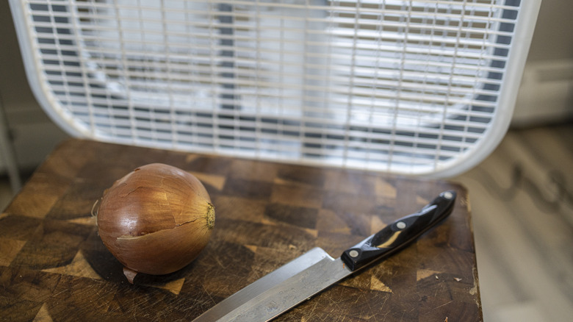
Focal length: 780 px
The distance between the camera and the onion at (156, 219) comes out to 63.7 centimeters.
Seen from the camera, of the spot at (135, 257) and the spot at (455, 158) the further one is the spot at (455, 158).
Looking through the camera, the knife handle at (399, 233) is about 70.0 centimeters away.
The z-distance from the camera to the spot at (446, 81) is 76.5 centimeters.
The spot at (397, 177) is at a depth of 80.1 centimeters.
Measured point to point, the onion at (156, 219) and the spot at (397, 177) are 27.6 centimeters apart.
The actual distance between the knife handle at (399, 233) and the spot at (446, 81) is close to 16.6 centimeters.
